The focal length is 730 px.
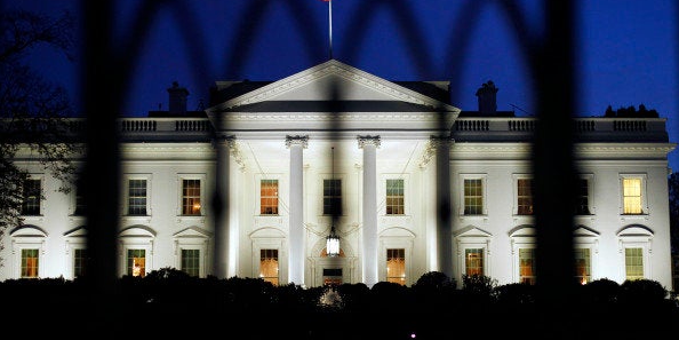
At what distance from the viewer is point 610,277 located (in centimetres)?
3593

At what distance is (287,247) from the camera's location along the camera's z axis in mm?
36292

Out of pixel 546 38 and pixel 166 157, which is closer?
pixel 546 38

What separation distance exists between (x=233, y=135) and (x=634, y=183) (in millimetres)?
20147

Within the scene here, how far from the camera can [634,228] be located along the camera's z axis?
35969 millimetres

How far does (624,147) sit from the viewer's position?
119ft

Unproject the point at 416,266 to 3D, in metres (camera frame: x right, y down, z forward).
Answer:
(3.86, 4.80, 36.38)

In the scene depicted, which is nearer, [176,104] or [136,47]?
[136,47]

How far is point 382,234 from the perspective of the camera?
3625 centimetres

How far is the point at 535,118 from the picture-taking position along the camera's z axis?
7.18 ft

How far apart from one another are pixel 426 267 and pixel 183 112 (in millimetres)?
15042

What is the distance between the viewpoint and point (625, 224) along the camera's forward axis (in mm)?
36124

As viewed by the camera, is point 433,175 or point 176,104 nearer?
point 433,175

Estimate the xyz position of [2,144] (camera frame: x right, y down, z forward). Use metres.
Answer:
(-9.26, -0.69, 19.97)

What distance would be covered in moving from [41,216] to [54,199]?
1.03 m

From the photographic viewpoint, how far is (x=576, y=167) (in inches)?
85.1

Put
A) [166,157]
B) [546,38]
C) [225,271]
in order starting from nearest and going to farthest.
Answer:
[546,38] → [225,271] → [166,157]

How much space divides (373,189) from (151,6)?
1146 inches

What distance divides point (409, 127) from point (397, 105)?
3.58 ft

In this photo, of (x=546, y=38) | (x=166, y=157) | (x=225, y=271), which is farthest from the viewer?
(x=166, y=157)

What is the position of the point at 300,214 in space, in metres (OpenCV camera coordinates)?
(-1.72, 1.94, 31.68)

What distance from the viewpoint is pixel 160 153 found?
117 ft

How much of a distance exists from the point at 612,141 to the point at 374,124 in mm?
12813
